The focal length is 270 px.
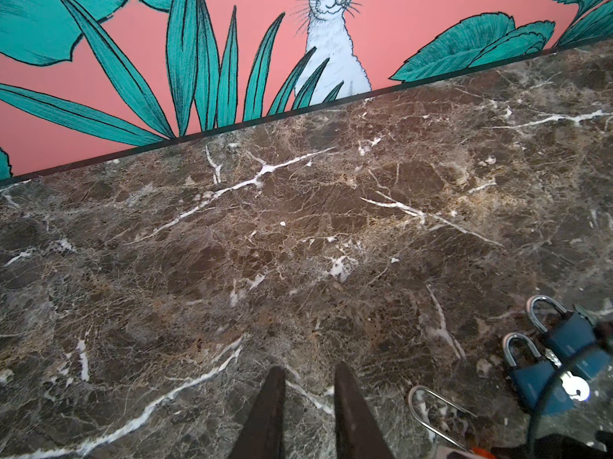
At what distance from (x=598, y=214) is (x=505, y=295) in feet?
0.578

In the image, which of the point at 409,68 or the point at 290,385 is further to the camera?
the point at 409,68

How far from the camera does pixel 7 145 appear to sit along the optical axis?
14.26 inches

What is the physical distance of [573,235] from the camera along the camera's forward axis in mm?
320

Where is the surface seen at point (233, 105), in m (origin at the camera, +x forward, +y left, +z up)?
(0.424, 0.114, 0.182)

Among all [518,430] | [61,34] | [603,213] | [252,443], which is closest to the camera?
[252,443]

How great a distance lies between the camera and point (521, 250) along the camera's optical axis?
0.312 meters

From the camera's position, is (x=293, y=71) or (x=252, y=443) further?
(x=293, y=71)

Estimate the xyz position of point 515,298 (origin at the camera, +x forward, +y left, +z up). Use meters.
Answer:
(0.287, -0.220, -0.068)

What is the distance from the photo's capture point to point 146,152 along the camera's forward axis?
0.389 meters

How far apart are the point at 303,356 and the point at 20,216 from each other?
38.8 cm

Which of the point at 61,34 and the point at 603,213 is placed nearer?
the point at 61,34

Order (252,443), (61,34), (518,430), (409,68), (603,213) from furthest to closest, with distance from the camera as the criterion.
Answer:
1. (409,68)
2. (603,213)
3. (61,34)
4. (518,430)
5. (252,443)

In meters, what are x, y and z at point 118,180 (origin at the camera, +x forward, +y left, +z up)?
(0.367, 0.254, 0.062)

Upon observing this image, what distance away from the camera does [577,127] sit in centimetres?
40.2

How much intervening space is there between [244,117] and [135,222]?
22.6 centimetres

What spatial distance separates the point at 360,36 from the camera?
40.3 cm

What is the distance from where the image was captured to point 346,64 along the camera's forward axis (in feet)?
1.415

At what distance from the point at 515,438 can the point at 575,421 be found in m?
0.057

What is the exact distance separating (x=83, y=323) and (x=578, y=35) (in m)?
0.939

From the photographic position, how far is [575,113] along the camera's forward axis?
417 millimetres

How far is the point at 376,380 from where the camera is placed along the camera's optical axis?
0.254 m

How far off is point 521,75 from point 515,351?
444mm
